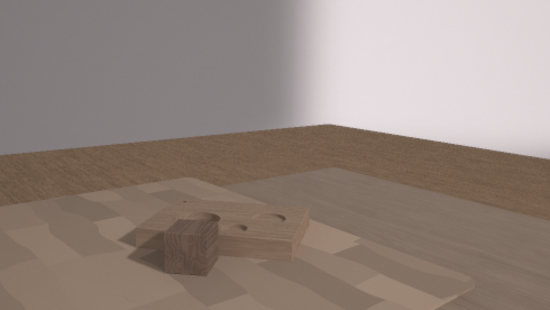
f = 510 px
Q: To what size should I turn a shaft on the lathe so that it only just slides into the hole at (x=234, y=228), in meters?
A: 0.026
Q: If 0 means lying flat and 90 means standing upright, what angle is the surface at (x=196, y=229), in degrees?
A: 2
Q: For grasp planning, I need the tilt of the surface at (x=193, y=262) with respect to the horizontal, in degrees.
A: 90
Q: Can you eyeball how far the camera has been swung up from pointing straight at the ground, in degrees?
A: 79
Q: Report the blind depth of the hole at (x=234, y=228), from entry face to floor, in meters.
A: 0.004
